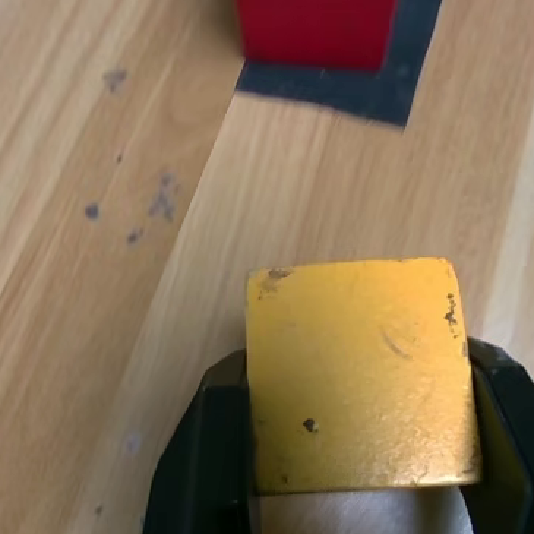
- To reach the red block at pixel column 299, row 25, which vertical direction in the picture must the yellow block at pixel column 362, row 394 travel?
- Up
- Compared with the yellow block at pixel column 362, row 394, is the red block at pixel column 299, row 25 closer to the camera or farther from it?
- Farther
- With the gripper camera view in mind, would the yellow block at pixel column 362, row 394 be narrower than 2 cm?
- No
